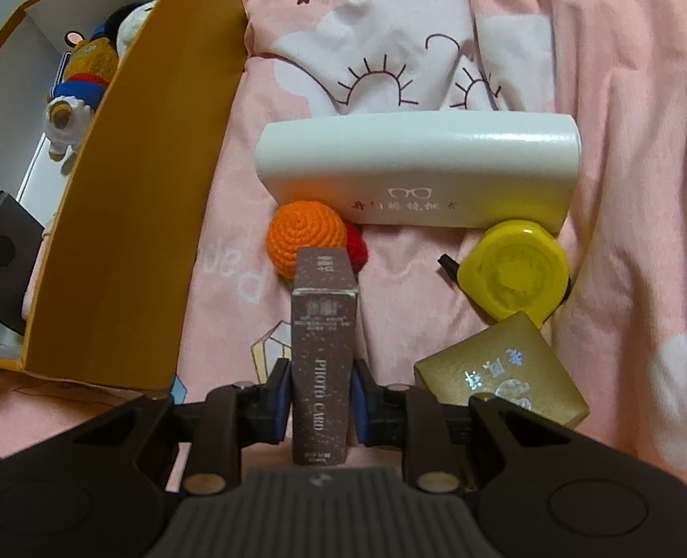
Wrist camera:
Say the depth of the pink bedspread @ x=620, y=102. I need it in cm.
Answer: Roughly 13.5 centimetres from the viewpoint.
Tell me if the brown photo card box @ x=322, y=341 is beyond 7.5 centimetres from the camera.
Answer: yes
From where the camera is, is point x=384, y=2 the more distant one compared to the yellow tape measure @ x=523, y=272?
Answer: yes
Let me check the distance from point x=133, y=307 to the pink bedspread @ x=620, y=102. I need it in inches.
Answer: It comes to 9.7 inches.
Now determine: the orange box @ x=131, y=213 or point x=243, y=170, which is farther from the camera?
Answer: The more distant is point x=243, y=170.
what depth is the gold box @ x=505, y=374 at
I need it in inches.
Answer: 5.9 inches.
